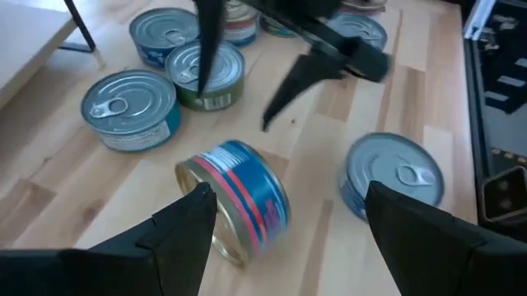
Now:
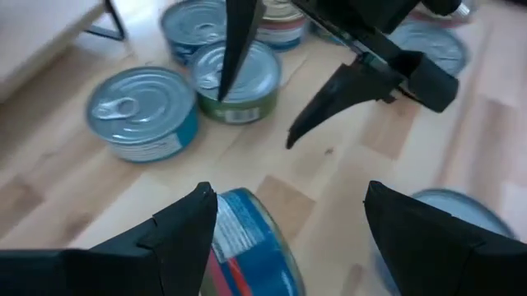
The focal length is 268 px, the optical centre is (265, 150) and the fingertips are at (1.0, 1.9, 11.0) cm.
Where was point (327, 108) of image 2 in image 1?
[292, 90]
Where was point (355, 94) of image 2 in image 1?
[313, 76]
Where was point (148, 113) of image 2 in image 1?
[138, 108]
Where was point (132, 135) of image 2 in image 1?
[128, 127]
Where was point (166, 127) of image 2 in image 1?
[157, 117]
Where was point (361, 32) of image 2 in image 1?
[311, 25]
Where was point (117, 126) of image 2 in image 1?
[113, 121]
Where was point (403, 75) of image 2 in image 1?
[348, 56]
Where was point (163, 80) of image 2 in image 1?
[145, 80]
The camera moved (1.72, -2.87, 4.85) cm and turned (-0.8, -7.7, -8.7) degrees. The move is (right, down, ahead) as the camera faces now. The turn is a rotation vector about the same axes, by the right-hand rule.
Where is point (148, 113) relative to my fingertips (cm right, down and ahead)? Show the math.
Same point in image 1: (138, 108)
Lens distortion: small
Without the rotation = (138, 108) rotated by (0.8, 7.7, 8.7) degrees = (187, 91)
Shift in x = 187 - 148 = 39 px
Pixels from centre = 187 - 265 = -78 px
Depth = (focal length · move right - pixels from centre · move ahead) / shift = (268 · 1.72 - (-78) · 4.85) / 39 = (460.96 - (-378.3)) / 39 = 839.26 / 39 = 21.5 cm
Right of the camera = (x - centre x) · depth / focal length = (148 - 265) · 21.5 / 268 = -9.4 cm
Down from the camera = (y - centre y) · depth / focal length = (113 - 150) · 21.5 / 268 = -3.0 cm
Offset = (right, down, depth) - fingertips = (-9.4, -3.0, 21.5) - (1.0, 1.9, 11.0) = (-10.4, -4.9, 10.5) cm
Between the fingers? no
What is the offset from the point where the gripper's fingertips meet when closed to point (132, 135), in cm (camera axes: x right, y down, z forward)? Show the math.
Same point in image 1: (128, 127)
Lens distortion: small
Without the rotation = (128, 127) rotated by (0.8, 7.7, 8.7) degrees = (175, 108)
Shift in x = 175 - 132 = 43 px
Pixels from centre = 175 - 265 = -90 px
Depth = (focal length · move right - pixels from centre · move ahead) / shift = (268 · 1.72 - (-90) · 4.85) / 43 = (460.96 - (-436.5)) / 43 = 897.46 / 43 = 20.9 cm
Right of the camera = (x - centre x) · depth / focal length = (132 - 265) · 20.9 / 268 = -10.4 cm
Down from the camera = (y - centre y) · depth / focal length = (135 - 150) · 20.9 / 268 = -1.2 cm
Offset = (right, down, depth) - fingertips = (-10.4, -1.2, 20.9) - (1.0, 1.9, 11.0) = (-11.4, -3.1, 9.9) cm
Between the fingers? no
